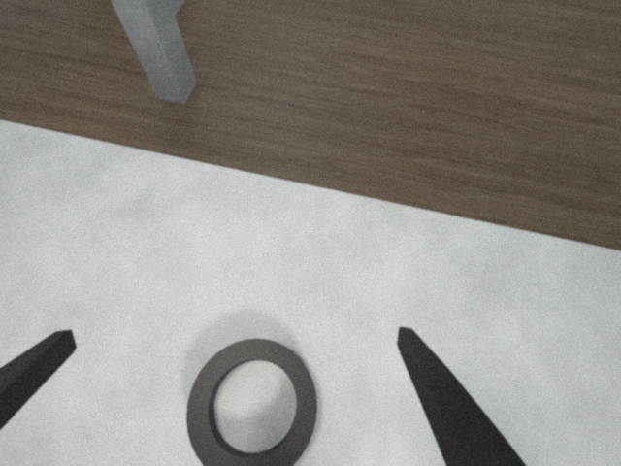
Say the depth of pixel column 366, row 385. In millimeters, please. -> 316 mm
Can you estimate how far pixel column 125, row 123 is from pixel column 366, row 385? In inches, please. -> 63.2 in
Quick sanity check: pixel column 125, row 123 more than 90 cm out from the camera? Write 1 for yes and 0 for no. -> 1
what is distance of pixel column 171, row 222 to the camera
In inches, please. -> 14.9 in
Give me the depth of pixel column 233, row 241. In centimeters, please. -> 37.2 cm
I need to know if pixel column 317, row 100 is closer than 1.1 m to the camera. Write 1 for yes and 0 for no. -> 0
